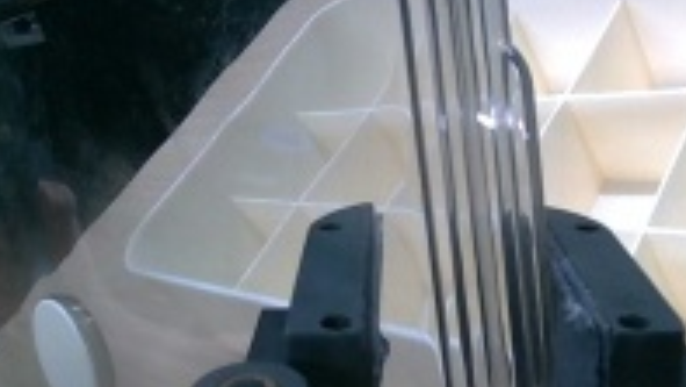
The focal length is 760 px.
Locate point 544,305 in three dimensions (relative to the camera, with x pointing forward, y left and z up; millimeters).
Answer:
(91, -25, -14)

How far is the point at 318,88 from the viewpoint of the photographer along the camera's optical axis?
6.21 inches

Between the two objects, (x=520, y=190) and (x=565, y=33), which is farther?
(x=565, y=33)

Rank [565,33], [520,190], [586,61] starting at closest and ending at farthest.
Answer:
[520,190] < [586,61] < [565,33]

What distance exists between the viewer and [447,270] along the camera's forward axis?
9.1cm

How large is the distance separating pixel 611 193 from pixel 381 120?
0.640 feet

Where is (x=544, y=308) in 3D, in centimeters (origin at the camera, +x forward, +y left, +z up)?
(9.1, -2.5, -1.4)

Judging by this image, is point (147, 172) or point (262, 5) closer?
point (262, 5)

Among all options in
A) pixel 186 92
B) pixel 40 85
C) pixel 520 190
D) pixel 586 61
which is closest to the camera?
pixel 520 190

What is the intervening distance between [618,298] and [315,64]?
90 mm

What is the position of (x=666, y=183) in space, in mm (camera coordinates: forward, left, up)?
(233, -102, 3)

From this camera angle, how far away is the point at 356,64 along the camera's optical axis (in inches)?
5.58

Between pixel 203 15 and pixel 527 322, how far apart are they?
0.112 meters

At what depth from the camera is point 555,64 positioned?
0.365 meters

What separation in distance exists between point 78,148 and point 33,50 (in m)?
0.030

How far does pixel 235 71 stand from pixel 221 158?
24 mm

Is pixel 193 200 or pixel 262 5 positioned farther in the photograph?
pixel 193 200

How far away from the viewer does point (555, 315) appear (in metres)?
0.087

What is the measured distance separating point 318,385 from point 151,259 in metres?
0.145

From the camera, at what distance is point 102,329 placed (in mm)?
229

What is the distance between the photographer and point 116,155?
0.689 feet

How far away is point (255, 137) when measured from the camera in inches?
6.95

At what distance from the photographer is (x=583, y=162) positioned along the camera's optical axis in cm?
30.5
